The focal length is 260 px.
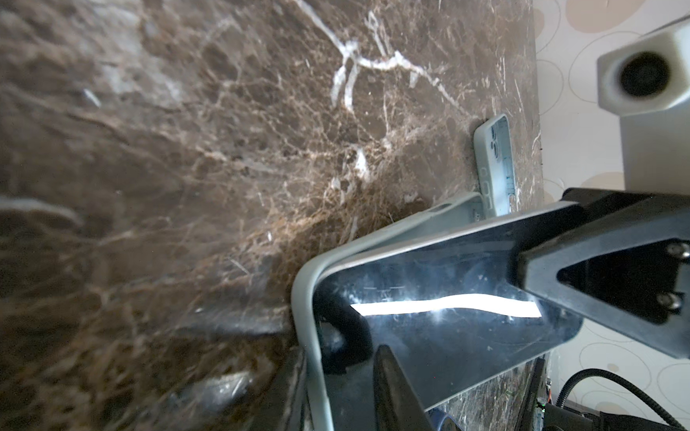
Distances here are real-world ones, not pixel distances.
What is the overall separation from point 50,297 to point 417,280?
0.107m

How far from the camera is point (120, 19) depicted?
0.062 meters

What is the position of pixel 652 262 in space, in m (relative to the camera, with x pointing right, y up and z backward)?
(0.137, -0.019, -0.121)

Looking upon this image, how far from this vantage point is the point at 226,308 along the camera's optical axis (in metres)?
0.080

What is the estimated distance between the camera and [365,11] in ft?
0.422

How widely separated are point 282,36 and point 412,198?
0.104 m

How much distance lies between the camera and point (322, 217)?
0.108 meters

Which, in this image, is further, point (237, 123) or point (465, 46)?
point (465, 46)

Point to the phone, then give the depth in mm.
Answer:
[433, 331], 115 mm

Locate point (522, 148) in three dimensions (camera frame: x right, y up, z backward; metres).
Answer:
(0.256, 0.090, -0.386)

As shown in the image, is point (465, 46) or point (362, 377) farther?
point (465, 46)

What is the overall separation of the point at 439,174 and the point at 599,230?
0.088 m

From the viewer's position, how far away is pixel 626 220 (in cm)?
11.6

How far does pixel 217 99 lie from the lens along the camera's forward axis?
7.8 cm

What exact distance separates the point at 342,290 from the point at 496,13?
34.9cm

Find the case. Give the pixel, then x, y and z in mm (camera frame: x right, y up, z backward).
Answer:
[308, 301], at (-13, -28, -91)

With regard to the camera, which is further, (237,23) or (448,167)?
(448,167)

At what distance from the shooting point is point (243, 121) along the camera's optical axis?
0.276ft

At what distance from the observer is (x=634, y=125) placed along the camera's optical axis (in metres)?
0.137
